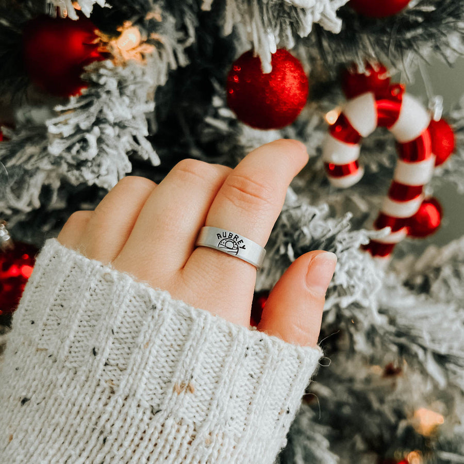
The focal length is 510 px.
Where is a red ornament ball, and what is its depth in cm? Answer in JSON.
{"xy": [59, 53], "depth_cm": 33.6}
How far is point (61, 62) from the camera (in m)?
0.34
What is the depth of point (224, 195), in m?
0.33
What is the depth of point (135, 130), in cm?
34.9
